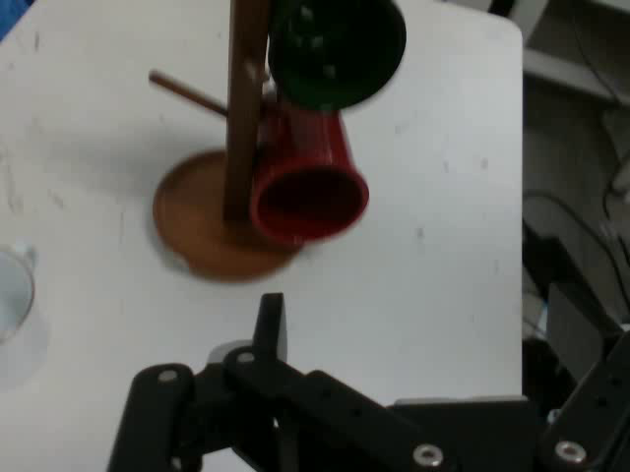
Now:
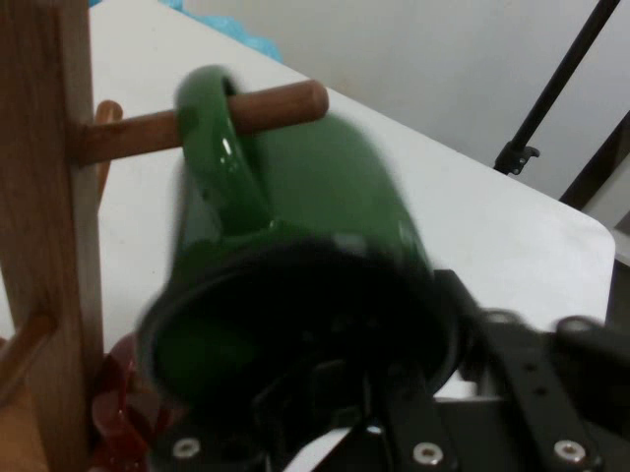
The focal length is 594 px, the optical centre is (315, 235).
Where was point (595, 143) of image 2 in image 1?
out of view
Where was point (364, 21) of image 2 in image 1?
out of view
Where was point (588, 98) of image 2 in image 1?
out of view
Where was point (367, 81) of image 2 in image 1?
out of view
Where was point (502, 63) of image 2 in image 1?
out of view
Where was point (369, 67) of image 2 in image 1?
out of view
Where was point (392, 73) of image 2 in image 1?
out of view
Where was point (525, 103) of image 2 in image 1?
out of view
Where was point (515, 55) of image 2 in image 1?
out of view
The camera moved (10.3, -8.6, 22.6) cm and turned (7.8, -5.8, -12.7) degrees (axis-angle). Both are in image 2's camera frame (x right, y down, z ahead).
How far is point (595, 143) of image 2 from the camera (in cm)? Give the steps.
In image 1: out of view, so can't triangulate
Depth by eye ≈ 105.6 cm
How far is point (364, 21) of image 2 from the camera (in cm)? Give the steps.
In image 1: out of view, so can't triangulate
Depth by eye ≈ 105.4 cm
